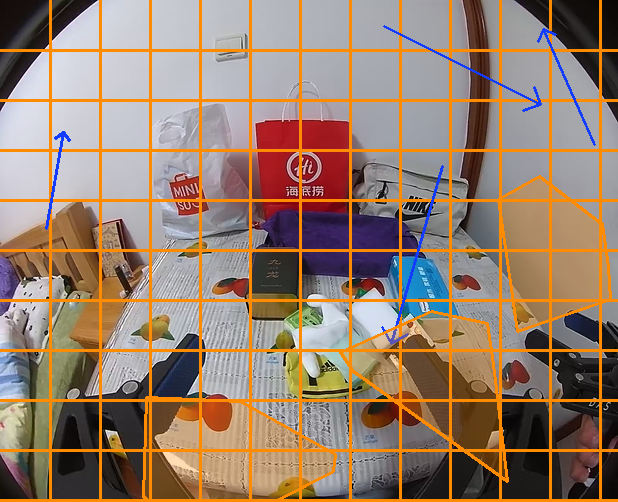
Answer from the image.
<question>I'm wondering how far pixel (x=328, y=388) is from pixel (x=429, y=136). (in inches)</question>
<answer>Straight line: 31.0 inches.</answer>
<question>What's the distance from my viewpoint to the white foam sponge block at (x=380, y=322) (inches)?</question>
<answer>Looks like 12.0 inches.</answer>
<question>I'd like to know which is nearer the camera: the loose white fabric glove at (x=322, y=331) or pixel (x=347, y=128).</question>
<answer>The closer one is the loose white fabric glove at (x=322, y=331).</answer>
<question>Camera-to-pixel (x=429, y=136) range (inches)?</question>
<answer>The depth is 24.5 inches.</answer>
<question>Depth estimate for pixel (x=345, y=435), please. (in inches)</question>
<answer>I'd say 9.1 inches.</answer>
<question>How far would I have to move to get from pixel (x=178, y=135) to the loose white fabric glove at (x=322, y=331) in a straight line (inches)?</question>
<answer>Close to 18.5 inches.</answer>
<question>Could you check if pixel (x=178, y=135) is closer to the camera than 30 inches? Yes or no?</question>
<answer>Yes.</answer>
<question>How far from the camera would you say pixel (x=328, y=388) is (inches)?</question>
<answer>It's about 10.6 inches away.</answer>
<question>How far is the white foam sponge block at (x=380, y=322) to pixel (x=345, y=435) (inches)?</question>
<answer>6.2 inches or so.</answer>
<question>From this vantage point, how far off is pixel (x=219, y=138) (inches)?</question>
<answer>I'd say 17.1 inches.</answer>
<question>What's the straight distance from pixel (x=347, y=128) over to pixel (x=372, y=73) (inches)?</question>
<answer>About 10.0 inches.</answer>
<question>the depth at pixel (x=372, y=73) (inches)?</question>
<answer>I'd say 19.7 inches.</answer>
